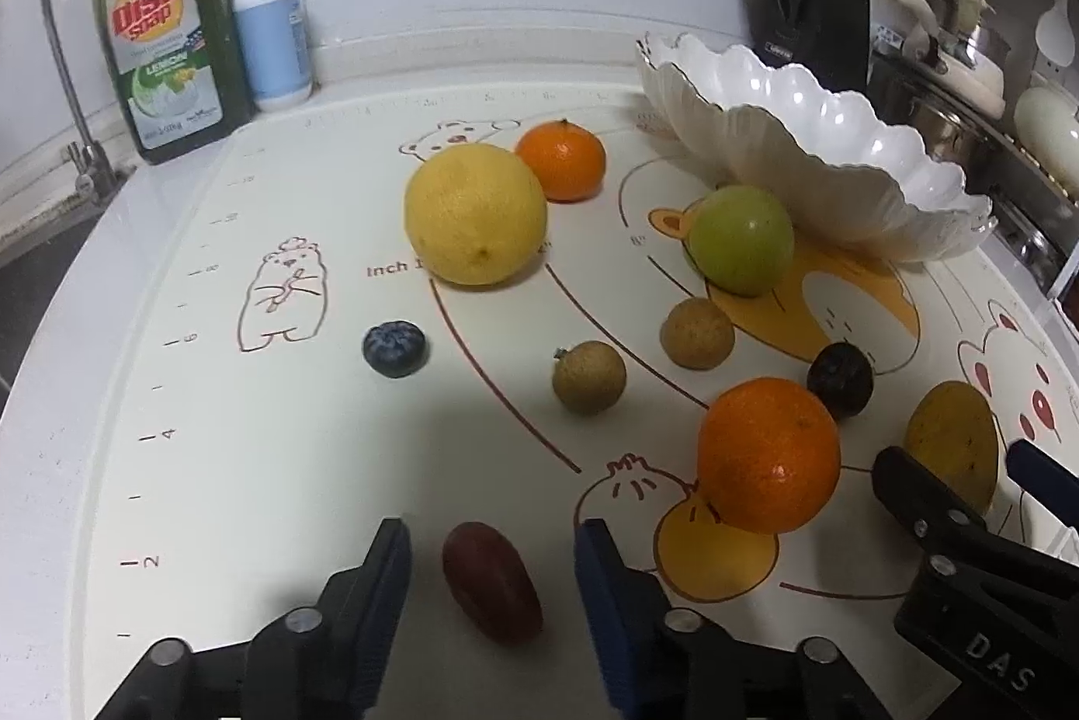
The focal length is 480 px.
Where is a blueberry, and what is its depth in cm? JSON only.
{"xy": [396, 349], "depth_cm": 15.3}
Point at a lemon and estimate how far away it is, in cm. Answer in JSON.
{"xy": [473, 206], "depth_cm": 14.8}
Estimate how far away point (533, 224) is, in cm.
15.9
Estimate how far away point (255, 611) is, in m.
0.115
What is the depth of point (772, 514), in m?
0.107
